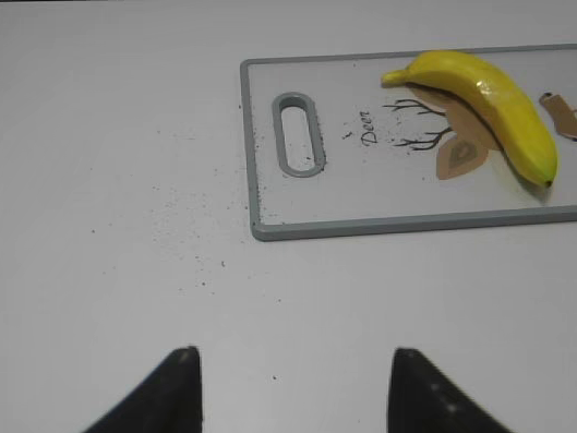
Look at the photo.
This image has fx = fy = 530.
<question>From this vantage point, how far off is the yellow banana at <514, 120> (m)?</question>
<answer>0.440 m</answer>
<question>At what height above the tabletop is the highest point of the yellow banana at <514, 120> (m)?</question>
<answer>0.037 m</answer>
